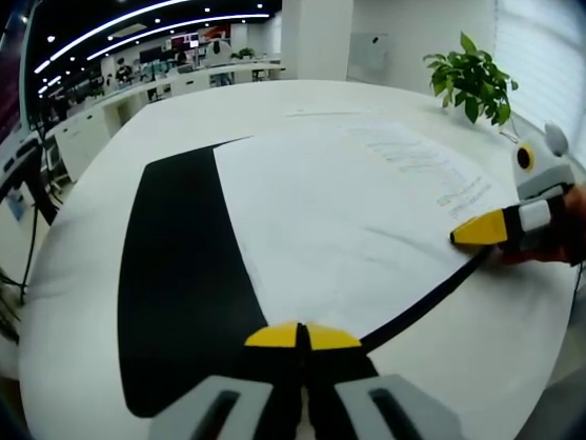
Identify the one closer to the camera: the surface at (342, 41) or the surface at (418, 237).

Comparing how far the surface at (342, 41) and the surface at (418, 237) are from the camera, the nearer is the surface at (418, 237).

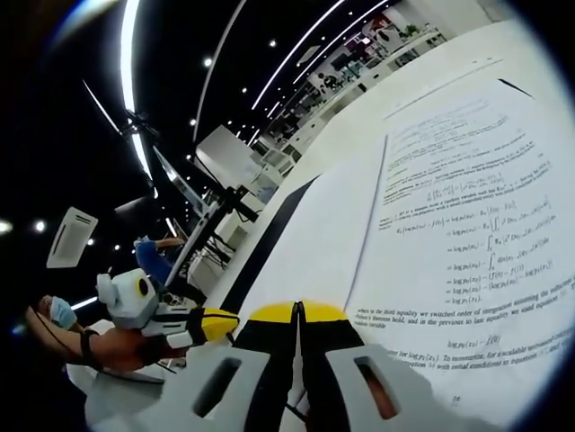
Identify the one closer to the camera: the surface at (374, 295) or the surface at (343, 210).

Comparing how far the surface at (374, 295) and the surface at (343, 210) are from the camera, the nearer is the surface at (374, 295).

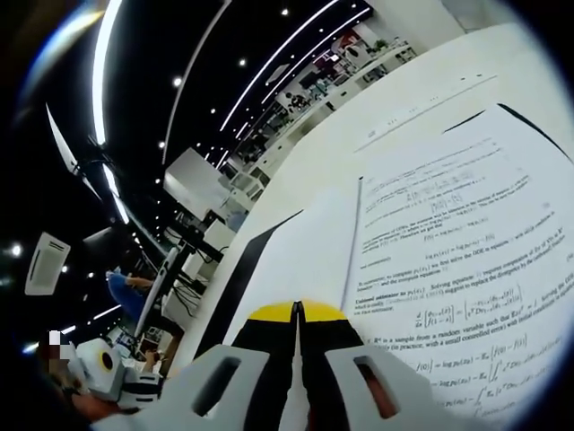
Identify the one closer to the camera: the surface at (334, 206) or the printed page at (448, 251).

Comparing how far the surface at (334, 206) and the printed page at (448, 251) are from the camera, the nearer is the printed page at (448, 251).

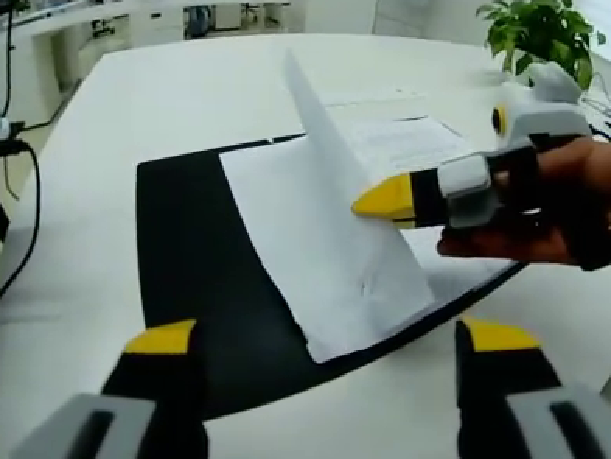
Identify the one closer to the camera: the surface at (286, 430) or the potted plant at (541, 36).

Comparing how far the surface at (286, 430) and the potted plant at (541, 36) are from the camera, the nearer is the surface at (286, 430).

